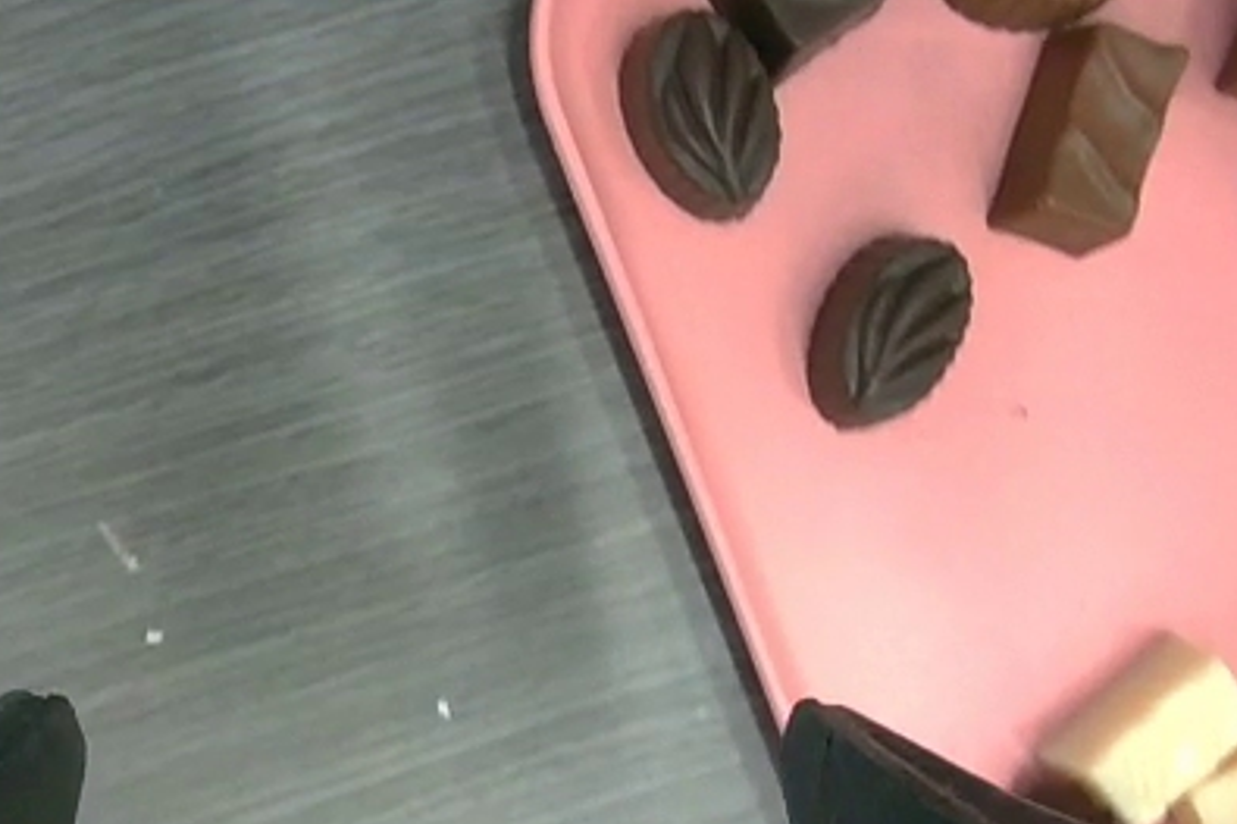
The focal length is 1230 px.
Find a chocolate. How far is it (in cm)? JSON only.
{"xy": [1091, 126], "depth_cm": 20.9}
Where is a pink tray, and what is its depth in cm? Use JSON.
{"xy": [1188, 430], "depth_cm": 23.3}
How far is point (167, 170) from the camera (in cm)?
21.4
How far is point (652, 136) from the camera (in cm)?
20.8
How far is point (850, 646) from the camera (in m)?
0.23
